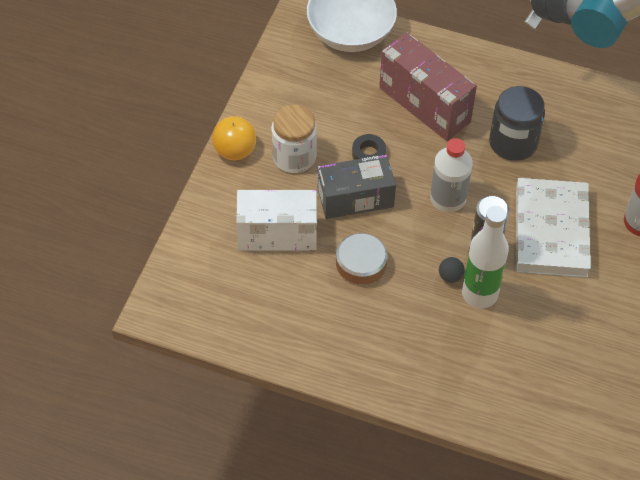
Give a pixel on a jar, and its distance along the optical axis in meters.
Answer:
[294, 139], 2.374 meters

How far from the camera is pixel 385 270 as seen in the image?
2.341m

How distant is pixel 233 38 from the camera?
3.438 metres

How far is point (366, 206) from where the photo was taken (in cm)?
239.7

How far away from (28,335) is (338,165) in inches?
36.89

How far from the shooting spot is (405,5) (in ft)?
11.495

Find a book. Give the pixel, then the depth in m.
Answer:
(552, 227), 2.366 m

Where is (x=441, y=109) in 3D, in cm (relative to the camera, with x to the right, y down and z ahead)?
(21.1, -22.6, 244.5)

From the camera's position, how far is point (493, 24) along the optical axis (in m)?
3.472

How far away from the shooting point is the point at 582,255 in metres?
2.336

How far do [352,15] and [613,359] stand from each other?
0.836m

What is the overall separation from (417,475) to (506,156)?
71.9 centimetres

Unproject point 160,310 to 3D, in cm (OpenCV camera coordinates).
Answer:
(-26.0, 11.5, 230.0)

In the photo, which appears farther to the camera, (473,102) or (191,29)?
(191,29)

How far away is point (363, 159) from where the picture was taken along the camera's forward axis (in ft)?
7.844

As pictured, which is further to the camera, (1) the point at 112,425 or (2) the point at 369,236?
(1) the point at 112,425

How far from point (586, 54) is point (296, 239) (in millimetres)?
1359

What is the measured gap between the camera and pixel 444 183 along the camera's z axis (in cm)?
235.0

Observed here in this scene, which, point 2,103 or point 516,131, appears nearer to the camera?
point 516,131
